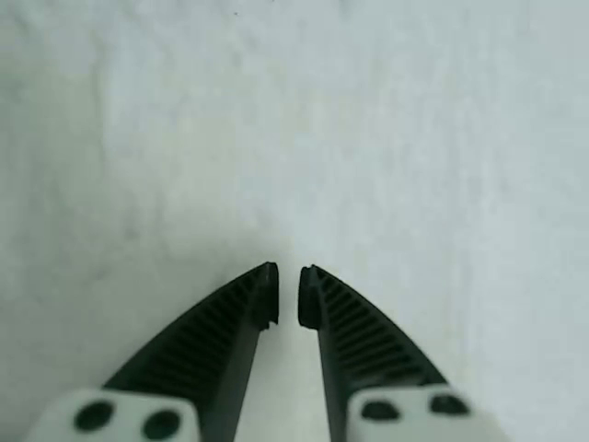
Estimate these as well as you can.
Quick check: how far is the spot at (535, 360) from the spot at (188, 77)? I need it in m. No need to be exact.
0.16 m
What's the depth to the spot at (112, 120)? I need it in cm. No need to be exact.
14 cm
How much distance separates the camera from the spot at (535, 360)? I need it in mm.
147 mm
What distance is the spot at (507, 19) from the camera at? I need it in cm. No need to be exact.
16 cm
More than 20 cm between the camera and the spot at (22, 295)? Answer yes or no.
no
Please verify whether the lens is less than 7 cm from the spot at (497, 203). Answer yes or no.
no
